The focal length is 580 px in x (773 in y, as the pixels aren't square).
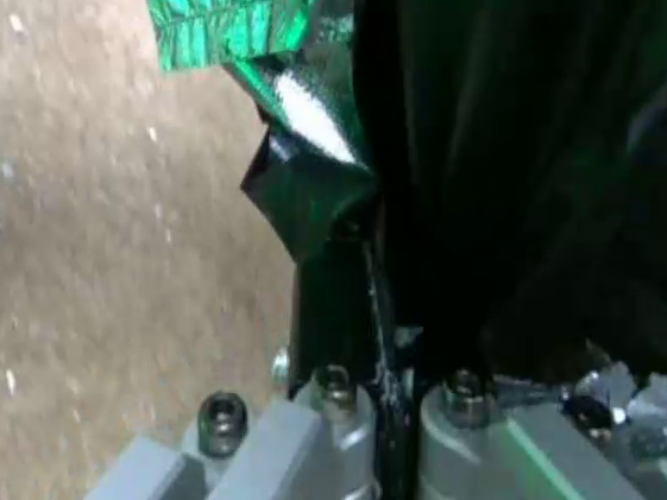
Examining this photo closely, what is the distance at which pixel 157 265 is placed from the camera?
1.266 feet

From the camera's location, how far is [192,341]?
1.242 feet

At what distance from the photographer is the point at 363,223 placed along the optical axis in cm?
13.2

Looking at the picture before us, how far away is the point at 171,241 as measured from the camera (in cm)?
39.7

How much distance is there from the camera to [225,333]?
1.282 feet
